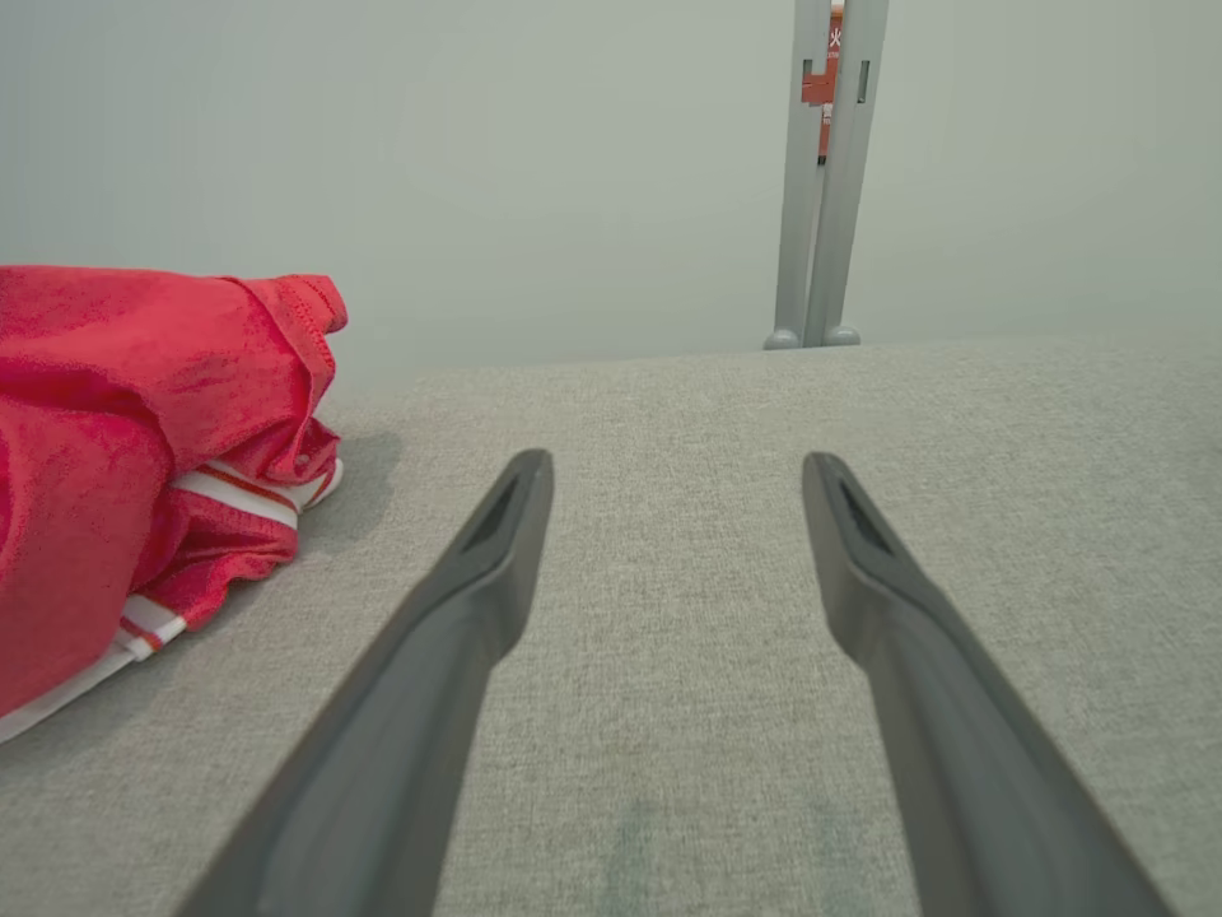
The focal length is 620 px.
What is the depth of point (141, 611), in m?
0.20
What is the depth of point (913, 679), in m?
0.07
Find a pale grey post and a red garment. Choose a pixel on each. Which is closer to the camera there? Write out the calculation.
Pale grey post: pixel (808, 52), depth ~ 54.0 cm
Red garment: pixel (79, 377), depth ~ 18.2 cm
Comparison: 18.2 < 54.0
Closer to the camera: red garment
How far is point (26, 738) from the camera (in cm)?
18.4
